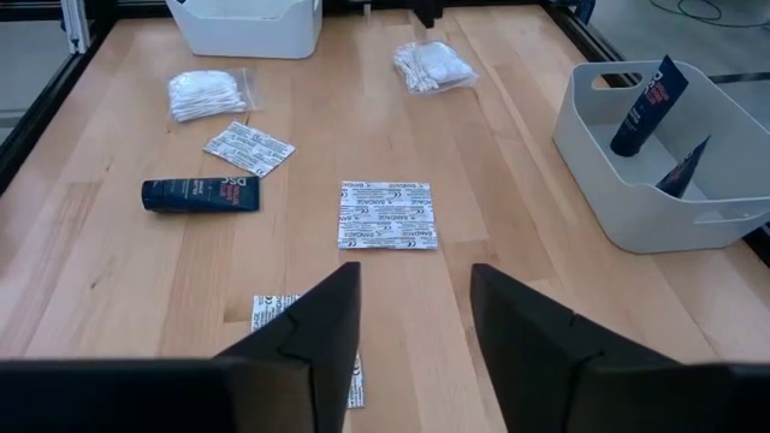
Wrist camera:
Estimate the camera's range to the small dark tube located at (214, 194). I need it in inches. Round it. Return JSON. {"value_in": 15}
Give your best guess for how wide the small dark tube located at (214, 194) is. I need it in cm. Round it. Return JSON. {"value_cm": 3}
